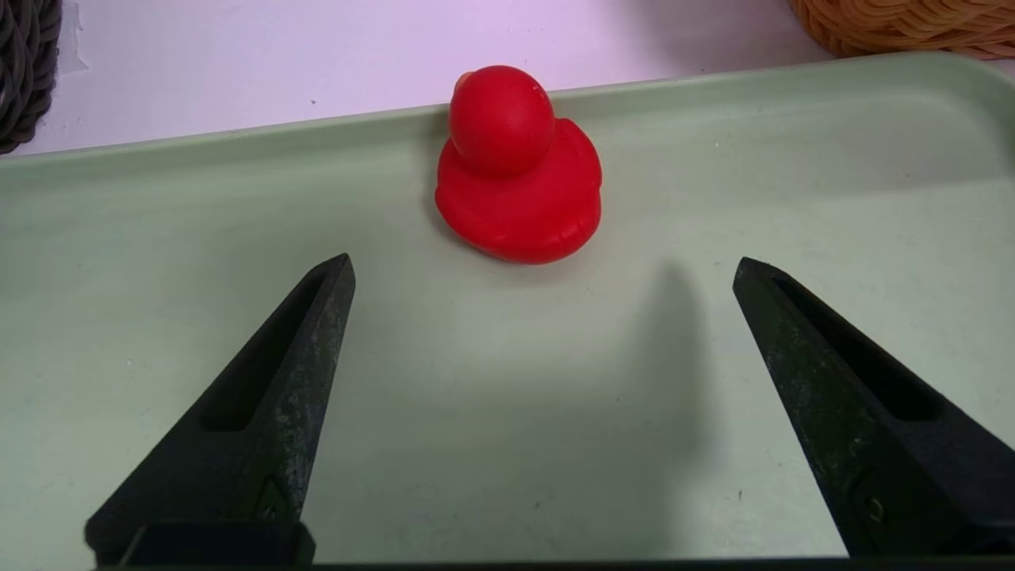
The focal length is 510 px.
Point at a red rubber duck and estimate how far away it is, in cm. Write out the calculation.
Position in the image: (515, 174)
Edges: (505, 259), (540, 86)
Size in pixels = √((540 − 505)² + (259 − 86)²) = 177 px
True size ≈ 4.5 cm
Depth = focal length × true size / size in pixels = 510 × 4.5 / 177 = 13.0 cm
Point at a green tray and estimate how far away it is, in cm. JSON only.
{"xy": [158, 253], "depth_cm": 15.9}
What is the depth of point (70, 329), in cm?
15.1
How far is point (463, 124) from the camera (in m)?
0.127
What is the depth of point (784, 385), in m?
0.103
